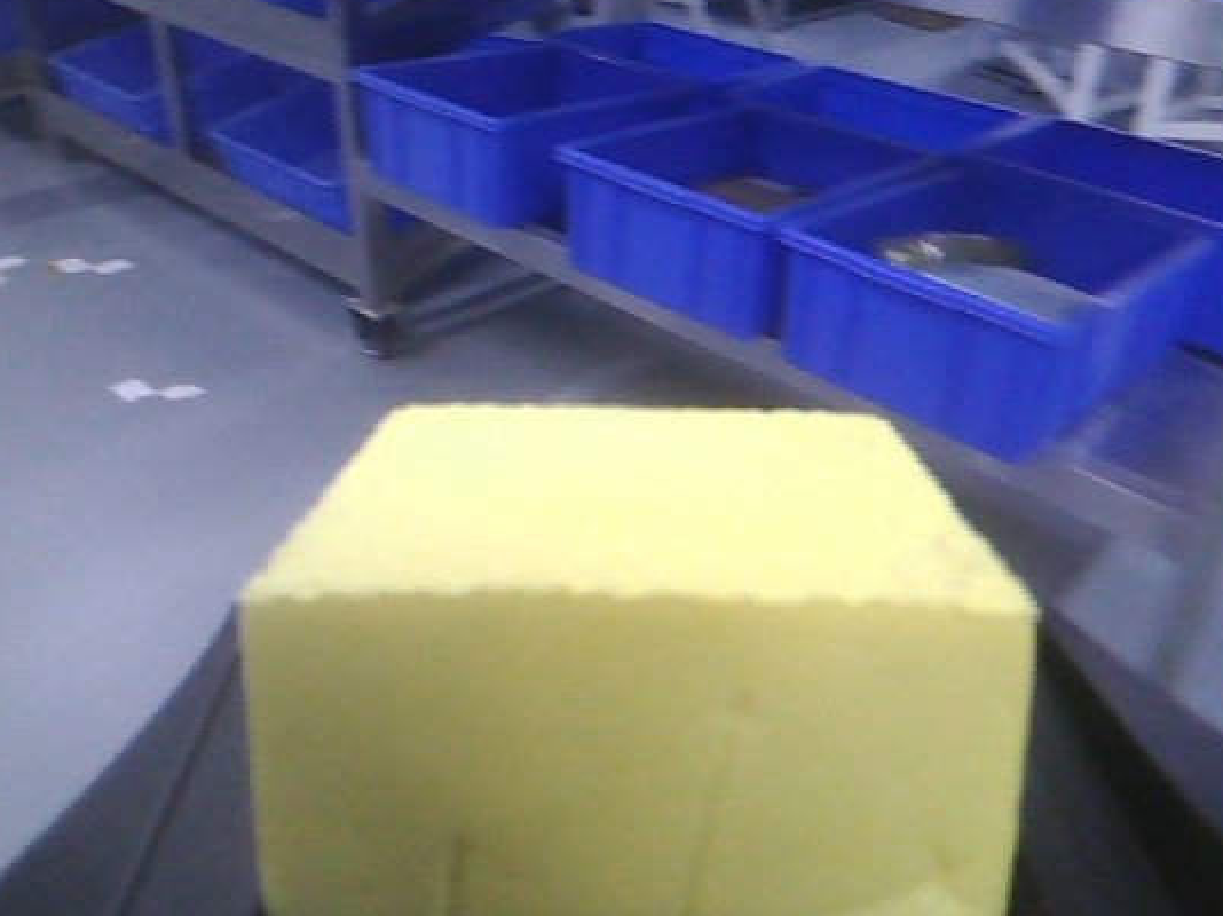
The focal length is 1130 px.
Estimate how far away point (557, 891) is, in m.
0.08
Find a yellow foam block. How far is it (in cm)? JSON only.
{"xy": [640, 646], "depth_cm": 7.6}
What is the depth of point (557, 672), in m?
0.08
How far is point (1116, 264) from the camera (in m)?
1.48
